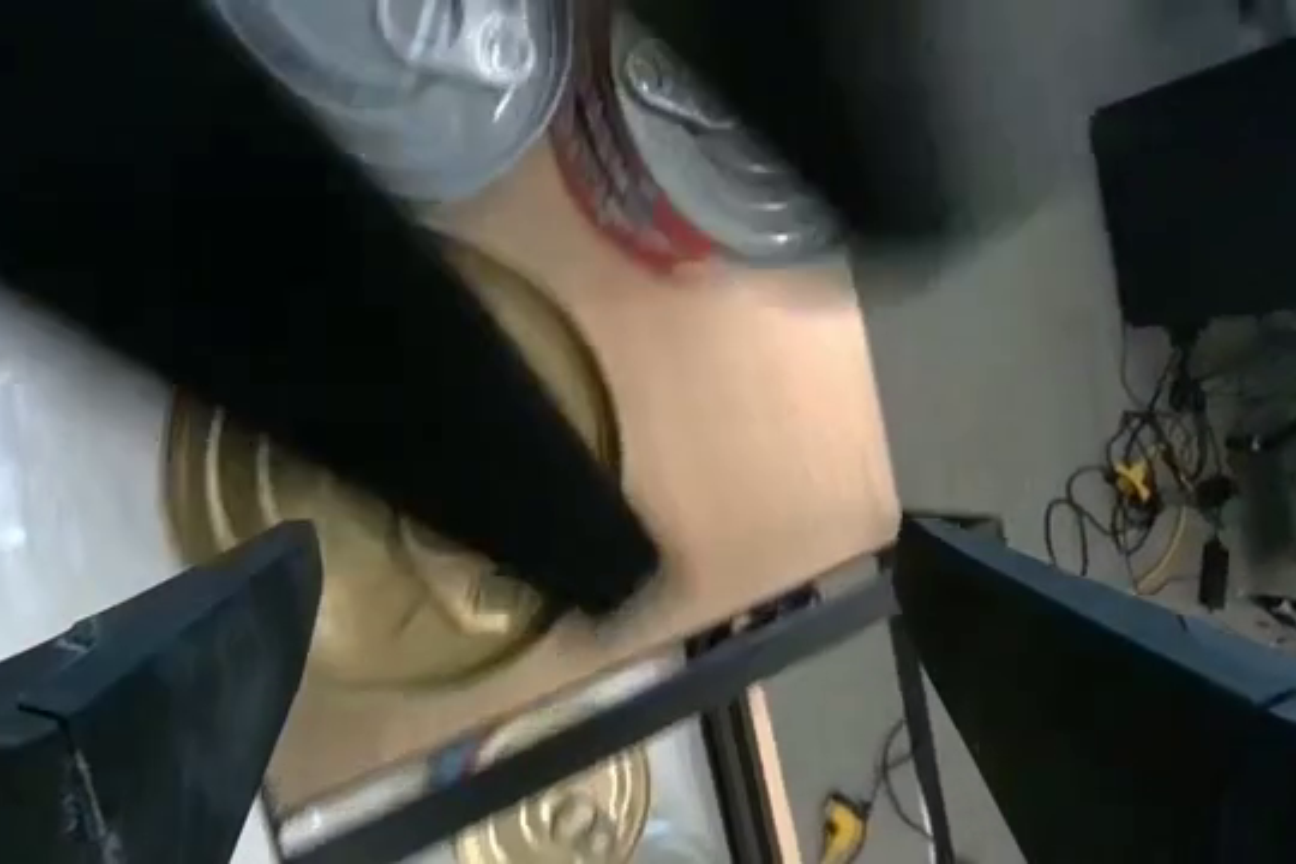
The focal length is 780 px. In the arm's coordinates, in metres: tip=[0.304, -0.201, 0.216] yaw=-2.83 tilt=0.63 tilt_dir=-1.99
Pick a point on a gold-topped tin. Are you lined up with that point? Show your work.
Gold-topped tin: pixel (426, 615)
Where the gripper would land, going straight down: (450, 542)
Offset right in the picture: about -0.005 m
Offset up in the picture: about -0.017 m
Picture right, in the arm's axes = (cos(yaw), sin(yaw)) = (cos(-2.83), sin(-2.83)) = (-0.952, -0.307)
Picture up, in the arm's axes = (-sin(yaw), cos(yaw)) = (0.307, -0.952)
Move = offset right * picture right + offset up * picture up = -0.005 * (-0.952, -0.307) + (-0.017) * (0.307, -0.952) = (0.000, 0.018) m
Target = tip + move = (0.304, -0.201) + (0.000, 0.018) = (0.304, -0.183) m
Distance to move = sqrt(0.000^2 + 0.018^2) = 0.018 m
Lined up (within 0.02 m)? 0.018 < 0.02, so yes
